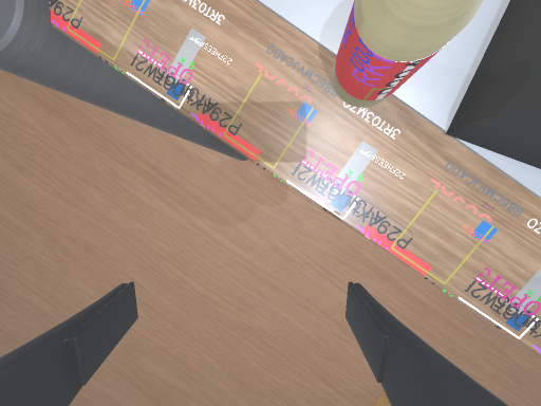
The camera sees the bottle at <393, 43> at a depth of 0.1 metres.
The image puts point <168, 342> at a depth of 1.3 metres.
The depth of point <5, 148> is 1.3 metres.
The estimated depth of point <462, 325> from the camera is 1.1 metres.
The estimated depth of point <128, 275> from the camera is 1.2 metres.
Point <288, 281> appears at a camera distance of 1.2 metres.
